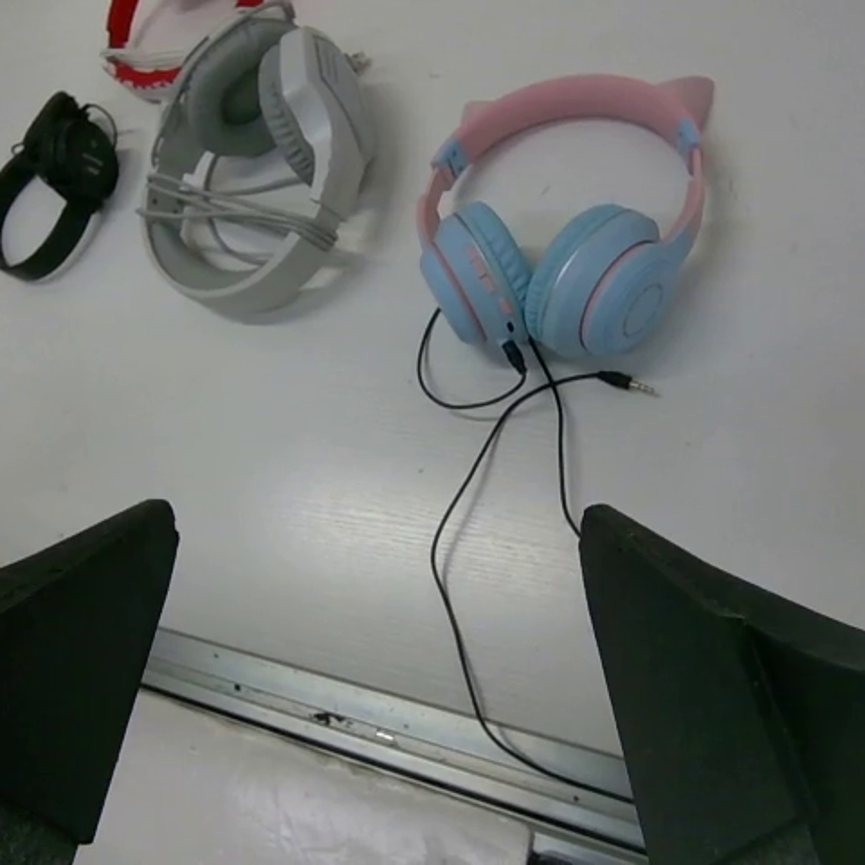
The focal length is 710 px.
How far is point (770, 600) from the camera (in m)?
0.09
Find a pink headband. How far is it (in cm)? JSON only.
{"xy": [671, 109], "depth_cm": 43.6}
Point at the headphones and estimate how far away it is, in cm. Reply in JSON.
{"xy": [595, 296], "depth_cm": 37.4}
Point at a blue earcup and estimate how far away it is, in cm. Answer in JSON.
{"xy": [483, 256], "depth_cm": 39.9}
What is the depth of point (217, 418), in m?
0.53
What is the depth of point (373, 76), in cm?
57.4
